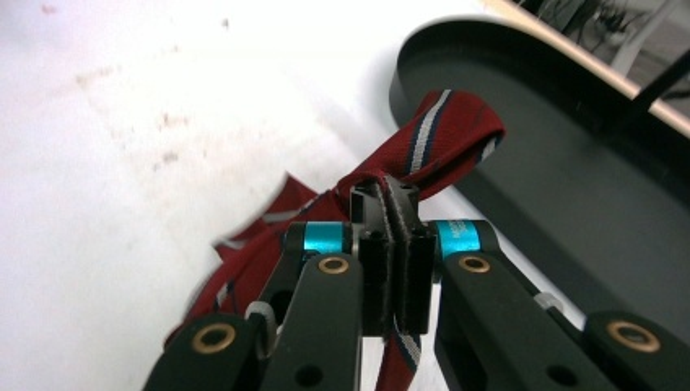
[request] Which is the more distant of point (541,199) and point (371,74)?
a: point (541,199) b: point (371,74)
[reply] b
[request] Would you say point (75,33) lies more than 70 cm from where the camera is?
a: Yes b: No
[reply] b
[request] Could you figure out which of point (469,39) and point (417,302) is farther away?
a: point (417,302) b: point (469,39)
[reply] b
